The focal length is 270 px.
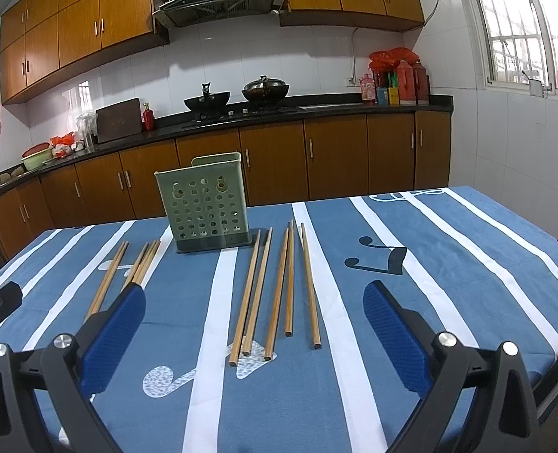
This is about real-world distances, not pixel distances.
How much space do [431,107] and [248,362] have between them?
6.428ft

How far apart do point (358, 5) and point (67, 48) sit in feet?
7.047

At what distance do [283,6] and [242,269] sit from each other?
1.920m

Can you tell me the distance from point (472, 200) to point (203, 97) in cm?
148.9

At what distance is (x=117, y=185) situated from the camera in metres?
1.452

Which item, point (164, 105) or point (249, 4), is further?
point (164, 105)

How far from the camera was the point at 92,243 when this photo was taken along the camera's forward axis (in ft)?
1.574

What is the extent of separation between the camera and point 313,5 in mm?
1304

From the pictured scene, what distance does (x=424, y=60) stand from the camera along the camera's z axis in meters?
1.615

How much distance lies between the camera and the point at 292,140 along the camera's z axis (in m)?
1.508

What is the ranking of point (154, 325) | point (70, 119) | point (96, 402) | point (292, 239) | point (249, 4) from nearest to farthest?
point (96, 402)
point (154, 325)
point (292, 239)
point (249, 4)
point (70, 119)

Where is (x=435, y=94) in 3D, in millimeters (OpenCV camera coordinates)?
(1278, -1012, 1642)

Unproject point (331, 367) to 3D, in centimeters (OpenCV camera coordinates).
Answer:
(5.2, 13.2, 22.1)

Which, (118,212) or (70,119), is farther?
(70,119)

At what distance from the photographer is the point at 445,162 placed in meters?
1.699

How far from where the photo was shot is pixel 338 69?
184.3 centimetres

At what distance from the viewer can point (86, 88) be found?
1580mm

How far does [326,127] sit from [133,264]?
1.391 metres

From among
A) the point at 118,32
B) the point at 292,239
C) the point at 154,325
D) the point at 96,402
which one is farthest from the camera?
the point at 118,32

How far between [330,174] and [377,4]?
1380 mm

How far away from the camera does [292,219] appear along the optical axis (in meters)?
0.511

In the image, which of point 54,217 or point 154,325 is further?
point 54,217

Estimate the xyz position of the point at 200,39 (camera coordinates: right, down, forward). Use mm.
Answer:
(-581, -1445, 1601)
